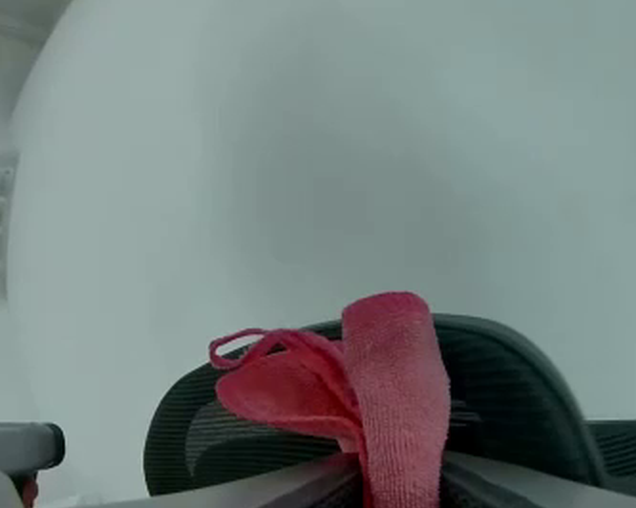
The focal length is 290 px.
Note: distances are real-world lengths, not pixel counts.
The distance of point (635, 304) from point (411, 356) is about 24.5 centimetres.
The distance of point (491, 71) from point (296, 73) is about 20.7 centimetres.
The distance of point (312, 58) from point (434, 249) is about 25.5 centimetres.
